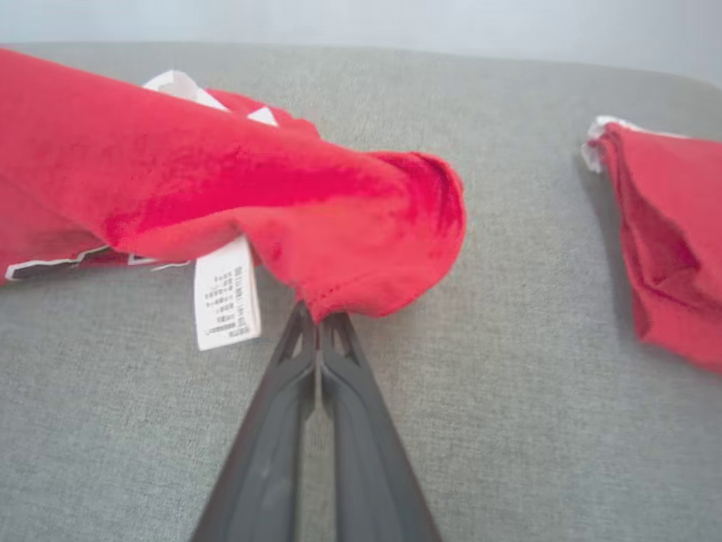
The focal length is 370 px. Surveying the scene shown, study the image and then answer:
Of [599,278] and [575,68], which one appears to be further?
[575,68]

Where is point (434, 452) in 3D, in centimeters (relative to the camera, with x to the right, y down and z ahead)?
(3.1, 7.6, 15.1)

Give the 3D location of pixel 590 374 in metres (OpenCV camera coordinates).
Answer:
(0.105, 0.047, 0.173)

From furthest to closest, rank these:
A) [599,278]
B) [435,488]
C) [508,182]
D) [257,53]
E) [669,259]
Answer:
1. [257,53]
2. [508,182]
3. [599,278]
4. [669,259]
5. [435,488]

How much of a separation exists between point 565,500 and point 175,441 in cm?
16.3

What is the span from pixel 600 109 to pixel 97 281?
0.369 m

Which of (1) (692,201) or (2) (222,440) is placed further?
(1) (692,201)

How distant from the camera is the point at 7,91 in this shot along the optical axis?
11.5 centimetres

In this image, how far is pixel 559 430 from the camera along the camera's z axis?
0.522ft

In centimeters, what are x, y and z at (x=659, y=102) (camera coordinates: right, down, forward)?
(25.0, -14.1, 33.0)

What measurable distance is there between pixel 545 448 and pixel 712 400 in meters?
0.086

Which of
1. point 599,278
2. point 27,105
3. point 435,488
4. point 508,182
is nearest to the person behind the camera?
point 27,105

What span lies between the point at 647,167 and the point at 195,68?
1.065 ft

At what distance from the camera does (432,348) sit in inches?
6.84

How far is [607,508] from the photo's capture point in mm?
145

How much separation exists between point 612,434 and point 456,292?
9.1 centimetres

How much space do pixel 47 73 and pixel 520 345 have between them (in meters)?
0.216

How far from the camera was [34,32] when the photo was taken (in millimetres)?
501

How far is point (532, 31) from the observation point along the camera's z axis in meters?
0.476

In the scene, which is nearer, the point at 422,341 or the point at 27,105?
the point at 27,105

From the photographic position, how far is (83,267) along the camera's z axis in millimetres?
183

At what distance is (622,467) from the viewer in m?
0.153

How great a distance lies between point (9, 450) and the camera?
0.139 metres
